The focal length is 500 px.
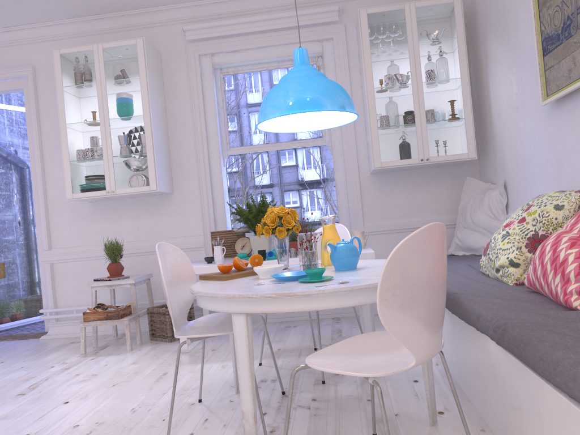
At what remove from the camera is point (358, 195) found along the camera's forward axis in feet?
14.6

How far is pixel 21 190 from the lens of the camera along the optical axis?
5.59 m

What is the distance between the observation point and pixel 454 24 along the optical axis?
3993 millimetres

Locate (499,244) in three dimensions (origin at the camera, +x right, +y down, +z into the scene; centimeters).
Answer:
(105, 14, 251)

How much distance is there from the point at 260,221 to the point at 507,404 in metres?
2.51

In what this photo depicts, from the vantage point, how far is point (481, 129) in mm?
4206

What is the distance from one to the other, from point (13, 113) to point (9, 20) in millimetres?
1322

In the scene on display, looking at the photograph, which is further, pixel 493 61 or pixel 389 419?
pixel 493 61

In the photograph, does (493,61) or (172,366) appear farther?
(493,61)

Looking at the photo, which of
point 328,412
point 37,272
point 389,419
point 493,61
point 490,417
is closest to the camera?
point 490,417

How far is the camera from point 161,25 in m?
4.62

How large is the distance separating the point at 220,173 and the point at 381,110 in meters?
1.56

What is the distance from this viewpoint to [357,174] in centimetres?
445

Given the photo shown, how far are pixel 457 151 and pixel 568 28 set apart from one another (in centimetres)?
160

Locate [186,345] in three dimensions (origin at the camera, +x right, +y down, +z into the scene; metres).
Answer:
(-0.74, 0.92, 3.61)

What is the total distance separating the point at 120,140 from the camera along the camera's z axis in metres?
4.26

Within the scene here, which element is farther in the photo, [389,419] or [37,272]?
[37,272]

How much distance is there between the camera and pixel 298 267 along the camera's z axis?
2.76m

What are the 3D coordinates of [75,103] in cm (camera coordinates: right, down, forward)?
(-183, -97, 430)

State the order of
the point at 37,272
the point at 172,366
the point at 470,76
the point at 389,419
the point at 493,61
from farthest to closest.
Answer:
the point at 37,272, the point at 470,76, the point at 493,61, the point at 172,366, the point at 389,419

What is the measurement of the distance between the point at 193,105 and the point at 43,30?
1.61 meters

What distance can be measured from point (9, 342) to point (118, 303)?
1.09 m

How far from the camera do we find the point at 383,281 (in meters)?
1.36
